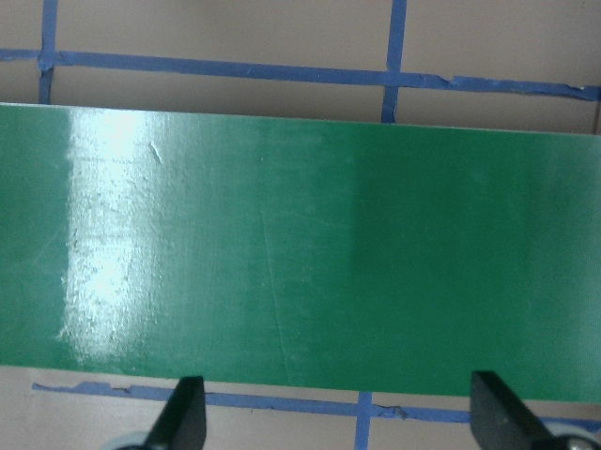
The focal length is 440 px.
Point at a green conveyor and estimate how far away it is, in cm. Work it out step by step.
Position in the image: (329, 245)
Edges: (292, 386), (308, 121)
Apparent size = √((308 − 292)² + (386 − 121)²) = 265 px
Actual size ≈ 14.9 cm
Distance = focal length × actual size / apparent size = 440 × 14.9 / 265 = 24.7 cm
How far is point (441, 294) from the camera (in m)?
0.246
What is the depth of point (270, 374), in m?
0.248
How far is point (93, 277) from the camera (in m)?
0.251
